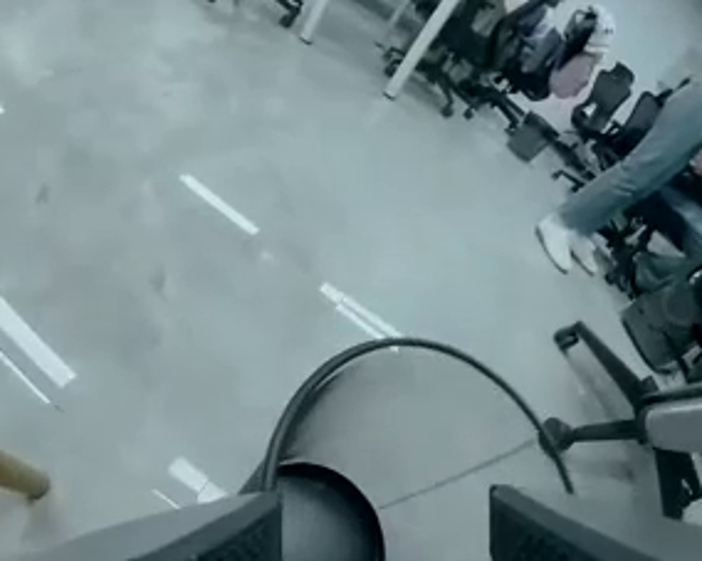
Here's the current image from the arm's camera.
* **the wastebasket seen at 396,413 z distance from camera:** 20 inches
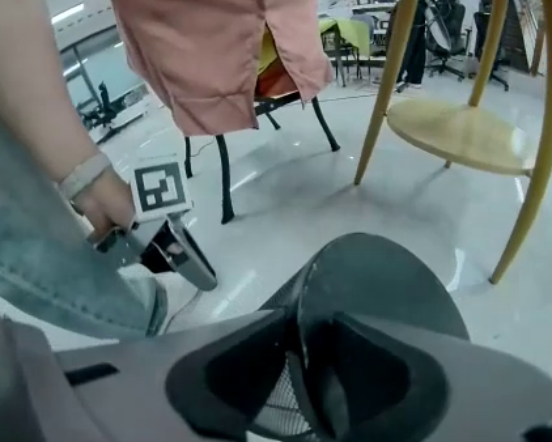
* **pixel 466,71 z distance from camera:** 62 inches
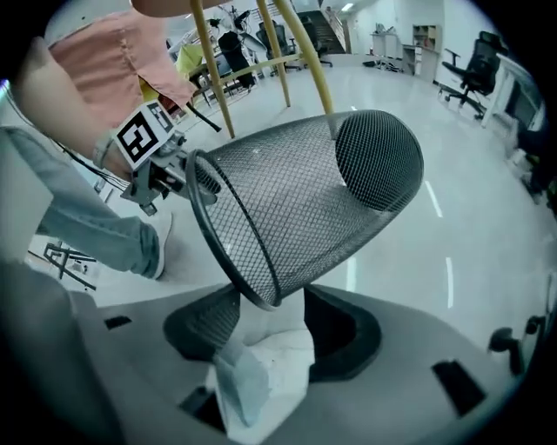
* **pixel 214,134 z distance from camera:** 30 inches
